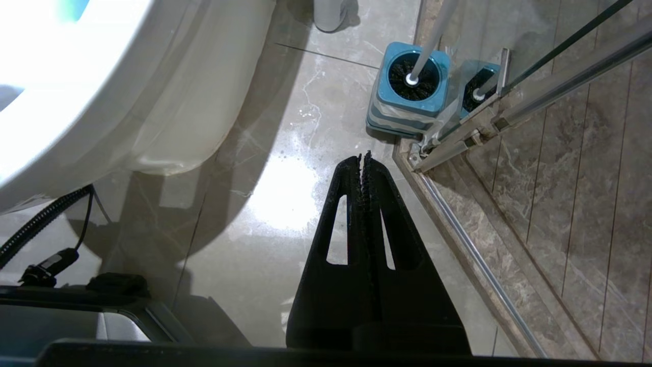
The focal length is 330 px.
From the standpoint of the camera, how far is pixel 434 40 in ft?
1.297

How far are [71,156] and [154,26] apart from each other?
0.125m

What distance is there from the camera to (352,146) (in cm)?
66.3

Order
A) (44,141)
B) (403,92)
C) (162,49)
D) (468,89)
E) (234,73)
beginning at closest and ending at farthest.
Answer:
(44,141)
(162,49)
(468,89)
(403,92)
(234,73)

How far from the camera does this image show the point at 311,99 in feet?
2.174

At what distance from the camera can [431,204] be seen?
0.605 meters

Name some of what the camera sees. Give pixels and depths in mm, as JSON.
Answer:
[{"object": "blue-topped brush holder", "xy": [409, 98], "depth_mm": 502}]

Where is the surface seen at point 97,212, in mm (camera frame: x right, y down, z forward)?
(-441, 49, 629)

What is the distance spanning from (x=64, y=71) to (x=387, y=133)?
528 millimetres

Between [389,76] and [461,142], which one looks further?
[389,76]

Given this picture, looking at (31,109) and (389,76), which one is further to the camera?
(389,76)

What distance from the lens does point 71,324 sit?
360 mm

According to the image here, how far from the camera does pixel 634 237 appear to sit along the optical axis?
63.5 cm

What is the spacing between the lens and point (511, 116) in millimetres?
311

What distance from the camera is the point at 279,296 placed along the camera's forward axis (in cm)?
61.1

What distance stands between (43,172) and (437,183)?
0.546 meters

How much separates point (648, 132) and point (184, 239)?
962 millimetres

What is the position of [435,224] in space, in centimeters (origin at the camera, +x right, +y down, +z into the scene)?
(21.2, 7.3, 63.5)
